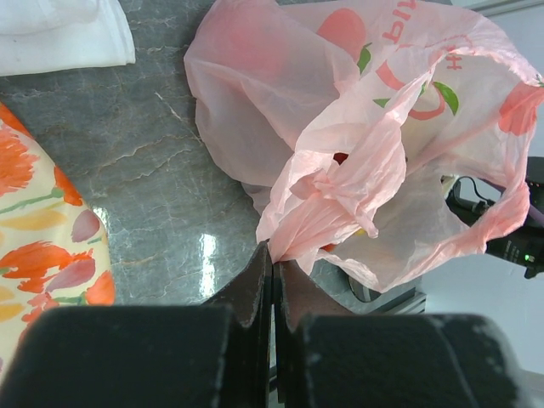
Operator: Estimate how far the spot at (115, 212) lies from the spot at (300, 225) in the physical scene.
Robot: Around 8.4 in.
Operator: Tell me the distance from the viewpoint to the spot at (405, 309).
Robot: Around 32.0 in.
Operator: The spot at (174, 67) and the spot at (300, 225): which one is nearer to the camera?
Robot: The spot at (300, 225).
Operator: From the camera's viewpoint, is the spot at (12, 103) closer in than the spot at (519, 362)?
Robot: Yes.
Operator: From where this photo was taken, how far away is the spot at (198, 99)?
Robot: Around 11.9 in.
